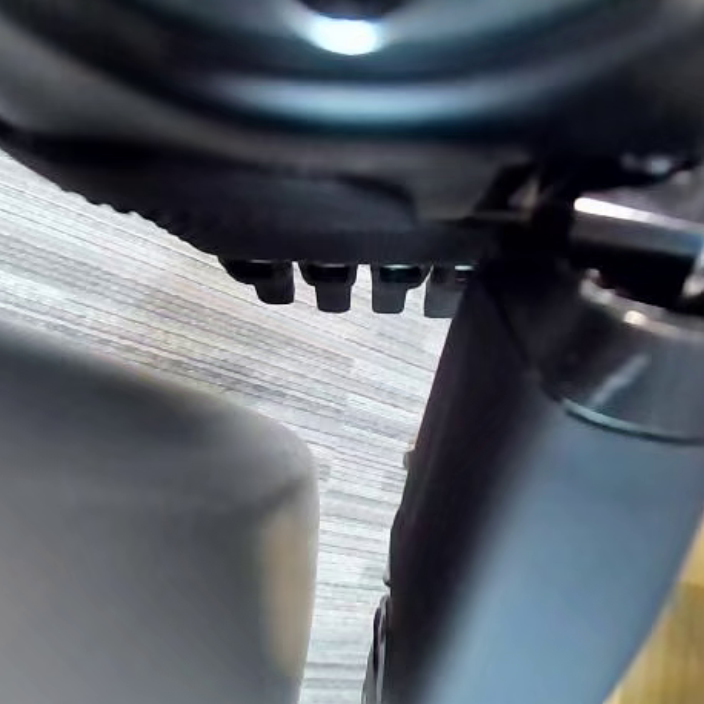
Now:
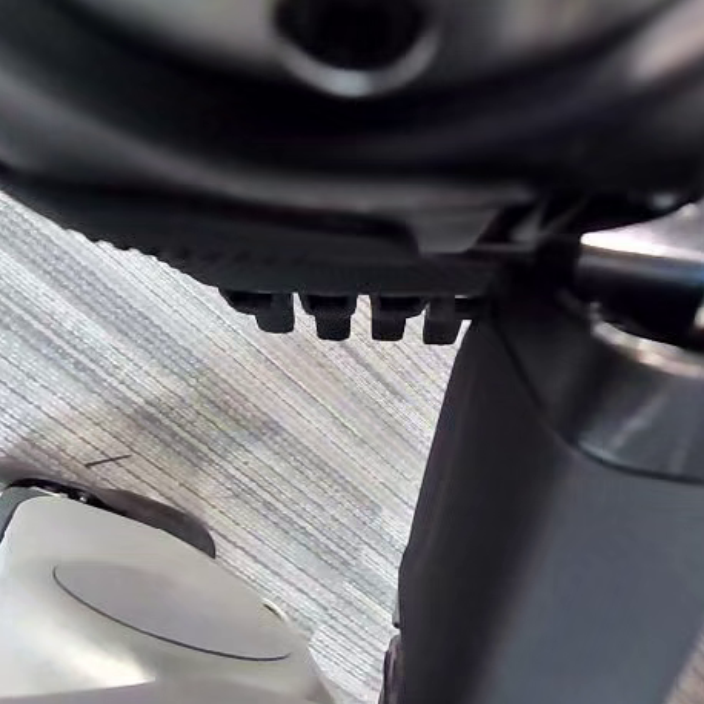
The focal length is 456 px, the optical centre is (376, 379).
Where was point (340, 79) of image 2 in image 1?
moved
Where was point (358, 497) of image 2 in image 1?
[327, 355]
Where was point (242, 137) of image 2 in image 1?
moved
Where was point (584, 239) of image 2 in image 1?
moved
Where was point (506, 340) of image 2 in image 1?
on the gripper
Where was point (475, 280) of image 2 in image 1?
on the gripper
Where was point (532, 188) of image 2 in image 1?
on the gripper
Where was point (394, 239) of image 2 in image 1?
on the gripper
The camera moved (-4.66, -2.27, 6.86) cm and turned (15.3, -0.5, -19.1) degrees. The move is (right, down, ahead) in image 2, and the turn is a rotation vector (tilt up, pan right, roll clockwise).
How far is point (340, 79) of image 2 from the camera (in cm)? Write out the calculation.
In image 1: it moved, so can't triangulate
Estimated depth ≈ 4.0 cm
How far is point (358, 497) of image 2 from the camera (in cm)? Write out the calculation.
In image 1: (327, 355)
Lens distortion: small
Without the rotation = (327, 355) rotated by (-15.3, 0.5, 19.1) degrees = (320, 461)
Shift in x = 320 - 358 = -38 px
Pixels from centre = 320 - 376 = -56 px
Depth = (focal length * move right - pixels from centre * move ahead) / shift = (456 * (-4.66) - (-56) * 6.86) / (-38) = (-2124.96 - (-384.16)) / (-38) = -1740.8 / (-38) = 45.8 cm
